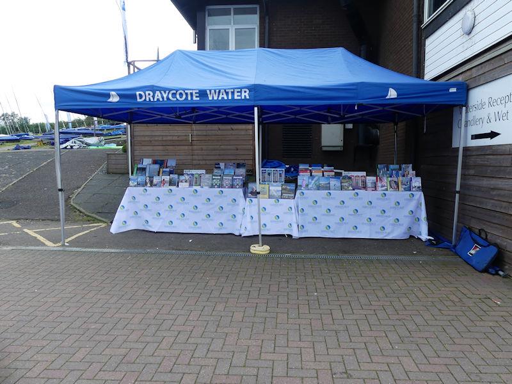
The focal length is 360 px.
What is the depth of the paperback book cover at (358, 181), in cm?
657.8
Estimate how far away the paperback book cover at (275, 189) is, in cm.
659.0
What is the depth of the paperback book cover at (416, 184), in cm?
644.1
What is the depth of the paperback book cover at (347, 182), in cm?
655.9
